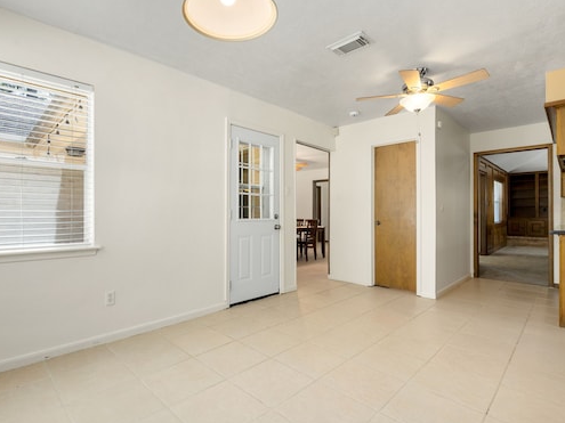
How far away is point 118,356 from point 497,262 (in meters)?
7.99

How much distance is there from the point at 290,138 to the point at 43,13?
9.67 feet

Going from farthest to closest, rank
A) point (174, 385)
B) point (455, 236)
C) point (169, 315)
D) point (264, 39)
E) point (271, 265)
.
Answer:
point (455, 236) → point (271, 265) → point (169, 315) → point (264, 39) → point (174, 385)

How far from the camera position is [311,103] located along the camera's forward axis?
4082 millimetres

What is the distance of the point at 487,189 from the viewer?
8.56 meters

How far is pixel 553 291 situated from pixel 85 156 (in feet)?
20.1

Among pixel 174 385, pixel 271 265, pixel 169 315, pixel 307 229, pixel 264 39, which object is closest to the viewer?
pixel 174 385

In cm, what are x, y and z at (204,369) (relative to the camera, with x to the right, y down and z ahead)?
(-57, 115, 221)

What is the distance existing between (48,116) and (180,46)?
48.4 inches

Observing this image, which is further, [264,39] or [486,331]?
[486,331]

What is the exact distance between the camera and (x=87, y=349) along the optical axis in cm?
246

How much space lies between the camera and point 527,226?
10.8 meters

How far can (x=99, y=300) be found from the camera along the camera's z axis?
2.56m

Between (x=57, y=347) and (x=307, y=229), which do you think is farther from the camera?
(x=307, y=229)

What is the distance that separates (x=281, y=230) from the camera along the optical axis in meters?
4.31

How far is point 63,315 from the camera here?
7.73 ft

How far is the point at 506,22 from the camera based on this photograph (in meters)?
2.42

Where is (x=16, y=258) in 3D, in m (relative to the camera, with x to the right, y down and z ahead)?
(-1.95, 0.34, 2.14)

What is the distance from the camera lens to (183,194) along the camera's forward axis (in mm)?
3164

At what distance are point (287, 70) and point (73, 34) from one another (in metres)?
1.88

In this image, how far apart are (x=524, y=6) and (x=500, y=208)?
389 inches

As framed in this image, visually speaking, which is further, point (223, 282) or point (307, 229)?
point (307, 229)

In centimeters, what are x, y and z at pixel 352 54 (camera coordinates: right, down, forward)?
(61, -140, 283)
